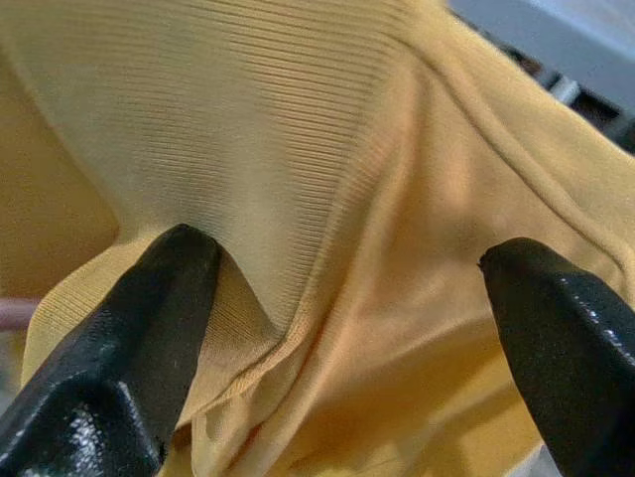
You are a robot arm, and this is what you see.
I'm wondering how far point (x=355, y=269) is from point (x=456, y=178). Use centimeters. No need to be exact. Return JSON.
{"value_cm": 3}

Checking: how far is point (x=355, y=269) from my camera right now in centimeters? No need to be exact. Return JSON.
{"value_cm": 9}

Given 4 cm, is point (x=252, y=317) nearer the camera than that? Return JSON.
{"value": false}

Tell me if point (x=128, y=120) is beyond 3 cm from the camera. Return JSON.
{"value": true}

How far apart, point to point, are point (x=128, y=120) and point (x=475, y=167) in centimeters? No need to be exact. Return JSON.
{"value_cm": 7}

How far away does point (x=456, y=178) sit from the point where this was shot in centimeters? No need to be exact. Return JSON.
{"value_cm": 8}

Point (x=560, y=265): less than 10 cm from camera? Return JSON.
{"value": true}

